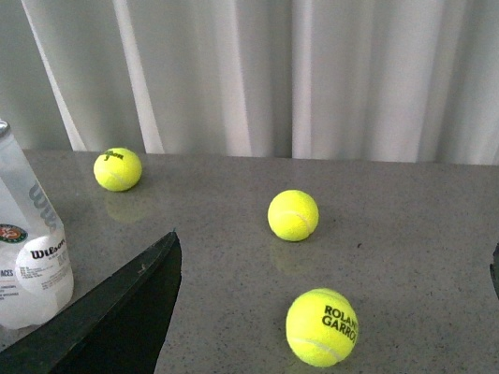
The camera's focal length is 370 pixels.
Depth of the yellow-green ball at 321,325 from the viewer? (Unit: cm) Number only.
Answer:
32.0
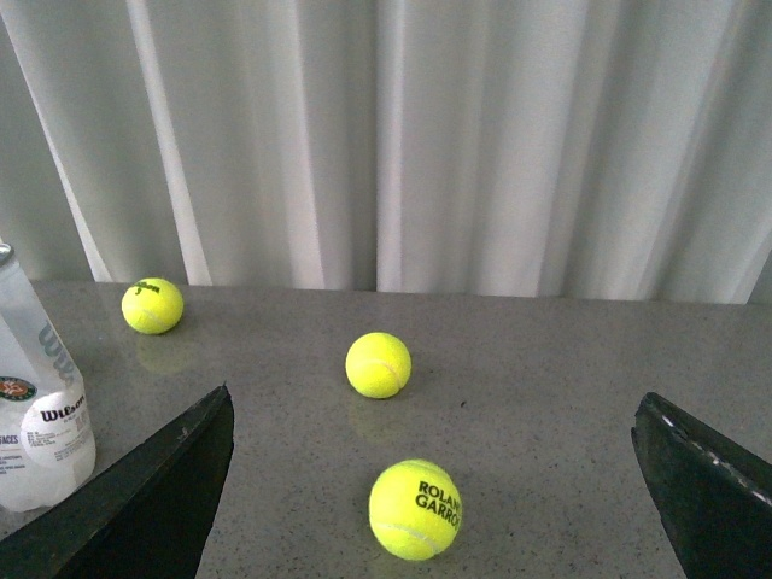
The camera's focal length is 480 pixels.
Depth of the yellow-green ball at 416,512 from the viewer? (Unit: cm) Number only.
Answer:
31.9
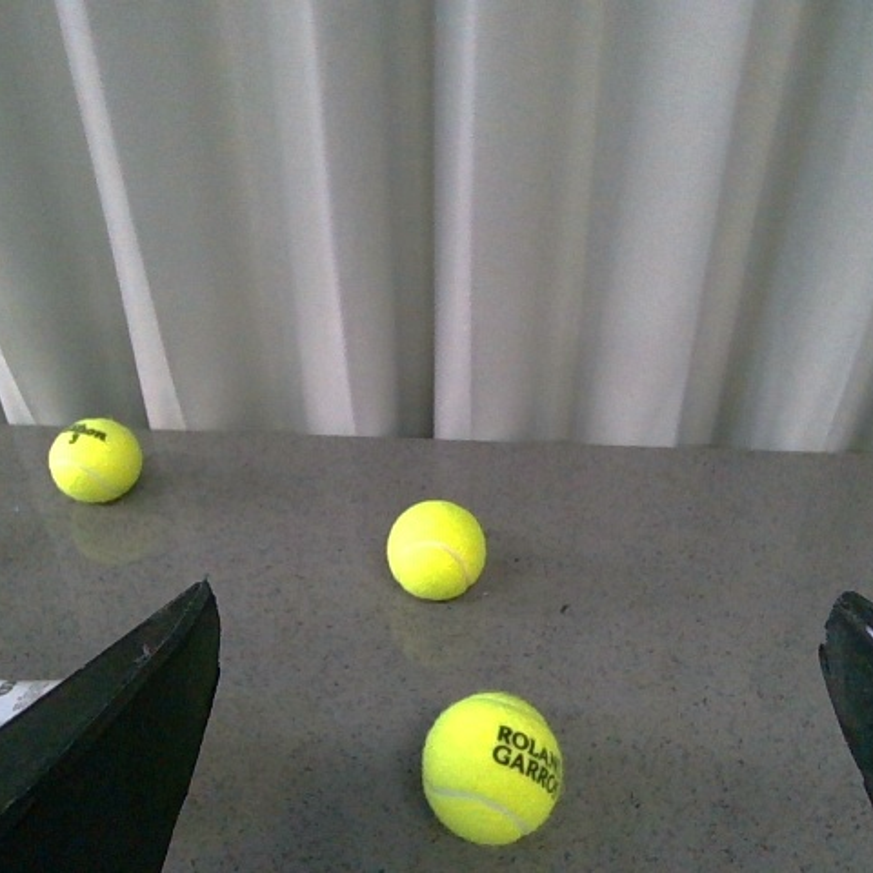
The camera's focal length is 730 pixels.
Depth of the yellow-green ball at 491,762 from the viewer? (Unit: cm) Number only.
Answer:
32.0
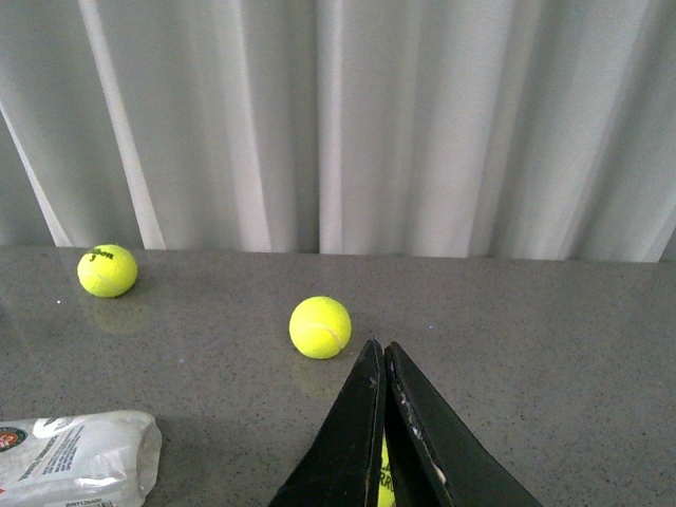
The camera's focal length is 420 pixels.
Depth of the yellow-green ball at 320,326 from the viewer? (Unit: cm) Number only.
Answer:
43.5
